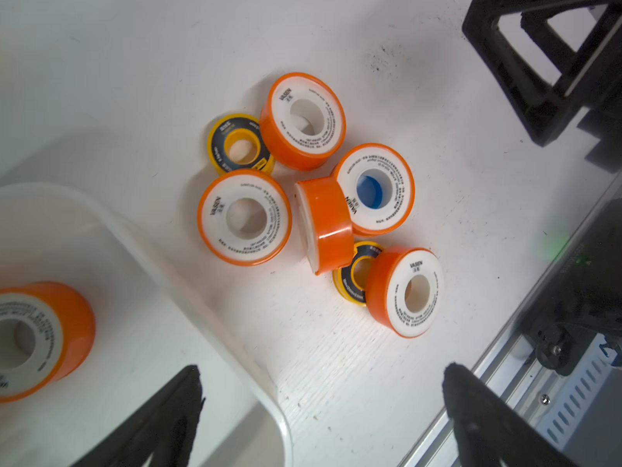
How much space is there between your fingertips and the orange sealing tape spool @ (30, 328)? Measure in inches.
8.9in

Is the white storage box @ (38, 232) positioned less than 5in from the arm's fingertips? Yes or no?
no

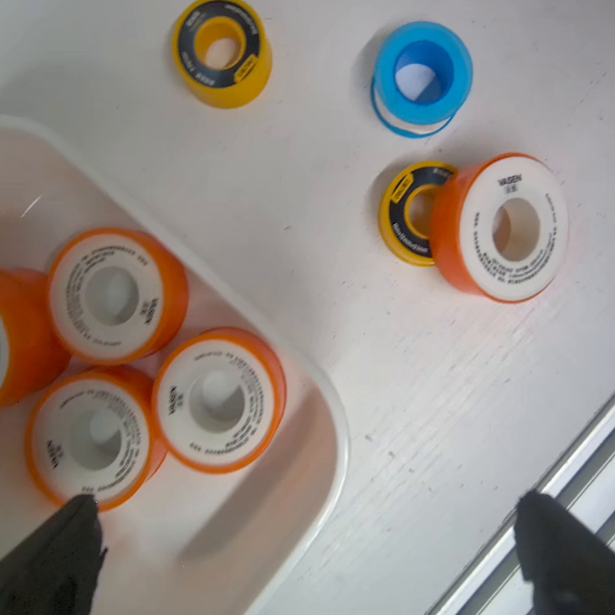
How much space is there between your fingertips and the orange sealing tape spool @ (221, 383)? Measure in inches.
6.6in

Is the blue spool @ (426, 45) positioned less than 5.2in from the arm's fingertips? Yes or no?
no

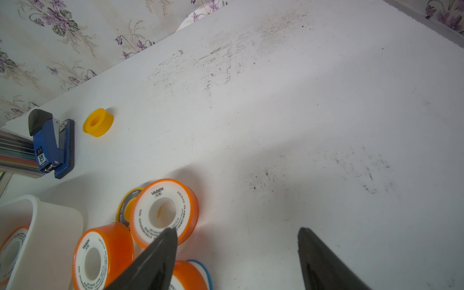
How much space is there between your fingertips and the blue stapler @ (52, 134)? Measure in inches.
17.3in

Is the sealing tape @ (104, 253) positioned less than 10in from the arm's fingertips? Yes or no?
yes

